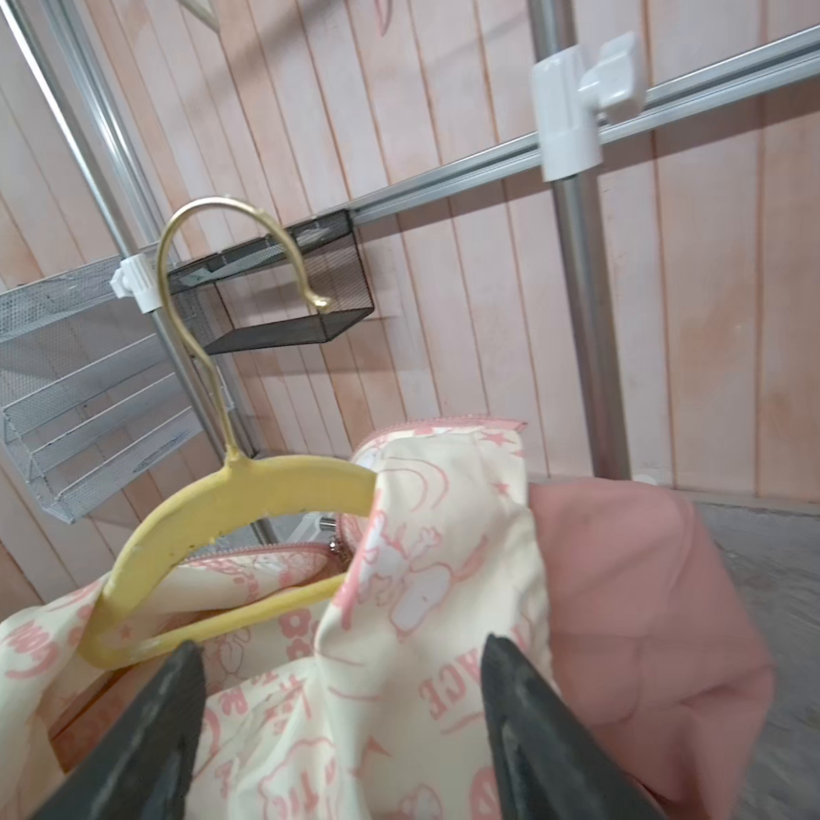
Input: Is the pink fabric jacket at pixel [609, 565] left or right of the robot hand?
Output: Right.
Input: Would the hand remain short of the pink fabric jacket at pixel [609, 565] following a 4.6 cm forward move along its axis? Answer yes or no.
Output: yes
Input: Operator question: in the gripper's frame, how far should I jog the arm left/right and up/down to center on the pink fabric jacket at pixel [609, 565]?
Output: 10.9 cm to the right / 5.5 cm down.
